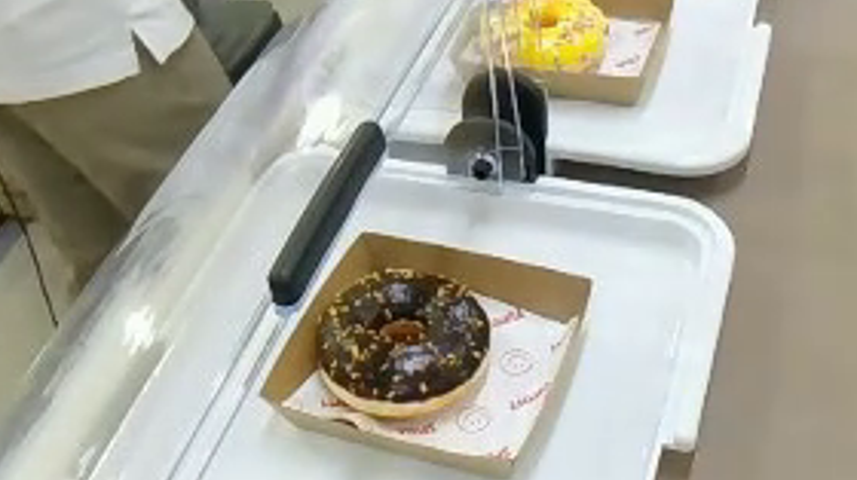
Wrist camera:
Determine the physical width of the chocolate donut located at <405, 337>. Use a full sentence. To grasp the chocolate donut located at <405, 337>, the gripper must open about 8.8 cm.
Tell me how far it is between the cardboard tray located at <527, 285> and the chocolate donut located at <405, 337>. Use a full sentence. The actual distance between the cardboard tray located at <527, 285> and the chocolate donut located at <405, 337> is close to 7.9 cm.
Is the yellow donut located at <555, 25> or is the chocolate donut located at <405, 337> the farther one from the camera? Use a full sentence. Of the two, the yellow donut located at <555, 25> and the chocolate donut located at <405, 337>, the farther is the yellow donut.
